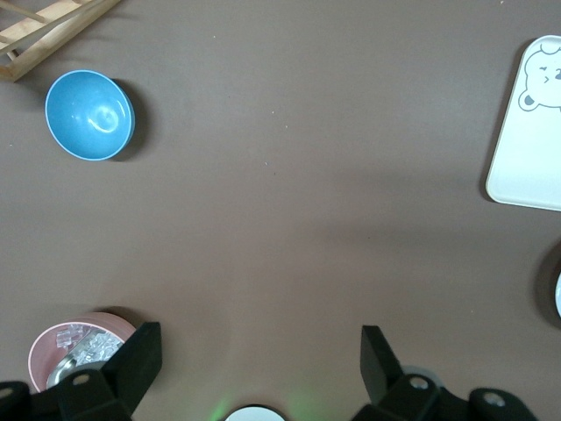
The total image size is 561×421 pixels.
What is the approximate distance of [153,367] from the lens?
14.6cm

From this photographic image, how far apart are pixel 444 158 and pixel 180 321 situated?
57.3cm

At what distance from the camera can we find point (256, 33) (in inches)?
21.22

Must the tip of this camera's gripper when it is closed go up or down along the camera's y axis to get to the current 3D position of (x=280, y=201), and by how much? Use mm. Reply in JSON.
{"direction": "up", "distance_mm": 85}

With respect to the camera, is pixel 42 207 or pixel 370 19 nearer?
pixel 370 19

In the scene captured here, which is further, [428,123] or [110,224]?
[110,224]

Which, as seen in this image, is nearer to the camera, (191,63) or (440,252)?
(191,63)

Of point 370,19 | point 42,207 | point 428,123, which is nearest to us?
point 370,19

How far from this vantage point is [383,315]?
65.0 centimetres

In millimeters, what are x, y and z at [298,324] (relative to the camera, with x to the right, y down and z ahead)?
(29, 212, 657)

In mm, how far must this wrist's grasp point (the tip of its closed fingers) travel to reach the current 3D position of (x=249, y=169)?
450

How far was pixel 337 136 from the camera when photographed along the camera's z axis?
57.4 cm

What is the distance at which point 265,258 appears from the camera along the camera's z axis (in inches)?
24.69

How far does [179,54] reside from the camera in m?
0.548

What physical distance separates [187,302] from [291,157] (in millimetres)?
338

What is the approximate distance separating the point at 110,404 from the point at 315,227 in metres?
0.533

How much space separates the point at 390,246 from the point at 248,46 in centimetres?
42.0

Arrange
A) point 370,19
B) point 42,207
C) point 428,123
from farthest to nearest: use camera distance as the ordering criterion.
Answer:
point 42,207, point 428,123, point 370,19

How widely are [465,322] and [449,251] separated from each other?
153 millimetres

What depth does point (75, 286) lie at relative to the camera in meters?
0.647

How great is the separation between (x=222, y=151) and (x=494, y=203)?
19.19 inches

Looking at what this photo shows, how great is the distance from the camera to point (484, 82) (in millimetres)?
550

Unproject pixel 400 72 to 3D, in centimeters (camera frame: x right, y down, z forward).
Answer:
(19.0, -23.1, 54.9)

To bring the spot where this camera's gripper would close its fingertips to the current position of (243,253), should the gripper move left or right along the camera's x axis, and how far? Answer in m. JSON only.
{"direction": "left", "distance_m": 0.063}

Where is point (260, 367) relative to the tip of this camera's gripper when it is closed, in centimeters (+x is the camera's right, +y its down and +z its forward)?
(-3.5, 24.5, 51.6)

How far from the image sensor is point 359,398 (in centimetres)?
69.4

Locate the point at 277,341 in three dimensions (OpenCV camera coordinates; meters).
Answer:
(-0.012, 0.250, 0.666)
